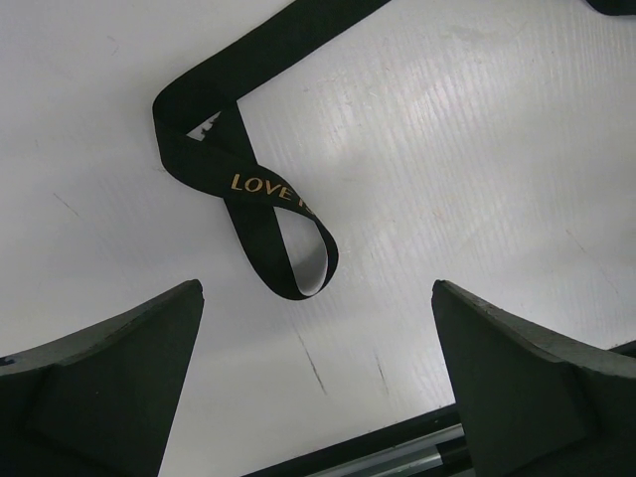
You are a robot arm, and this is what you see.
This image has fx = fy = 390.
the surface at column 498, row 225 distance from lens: 23.7 cm.
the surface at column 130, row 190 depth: 21.7 cm.
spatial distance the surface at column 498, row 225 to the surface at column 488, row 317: 15.4 cm.
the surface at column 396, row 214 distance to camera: 23.1 cm.
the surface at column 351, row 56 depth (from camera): 20.4 cm.
